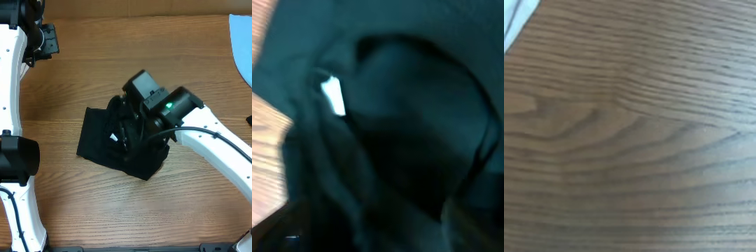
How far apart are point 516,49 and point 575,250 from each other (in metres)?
0.136

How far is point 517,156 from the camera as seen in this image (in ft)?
1.015

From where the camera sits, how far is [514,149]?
1.014ft

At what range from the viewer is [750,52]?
0.289 meters

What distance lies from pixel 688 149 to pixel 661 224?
0.054 metres

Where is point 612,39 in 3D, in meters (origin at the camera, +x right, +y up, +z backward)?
(-0.010, 0.054, -0.298)

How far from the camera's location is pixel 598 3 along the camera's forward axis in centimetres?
29.8

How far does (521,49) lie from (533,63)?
0.011 metres

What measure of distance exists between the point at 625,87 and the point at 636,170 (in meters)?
0.055

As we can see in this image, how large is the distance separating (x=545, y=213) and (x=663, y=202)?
7.9cm

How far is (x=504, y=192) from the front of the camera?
0.312 m

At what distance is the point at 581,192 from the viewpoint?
306 millimetres

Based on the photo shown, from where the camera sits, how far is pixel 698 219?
0.298 metres

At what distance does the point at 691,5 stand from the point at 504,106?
0.446ft

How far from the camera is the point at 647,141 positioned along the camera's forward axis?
0.299 m

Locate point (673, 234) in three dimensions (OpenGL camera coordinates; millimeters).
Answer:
(29, -73, -301)

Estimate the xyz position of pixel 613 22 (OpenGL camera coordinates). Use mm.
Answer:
(-9, 65, -298)

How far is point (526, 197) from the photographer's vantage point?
12.22 inches
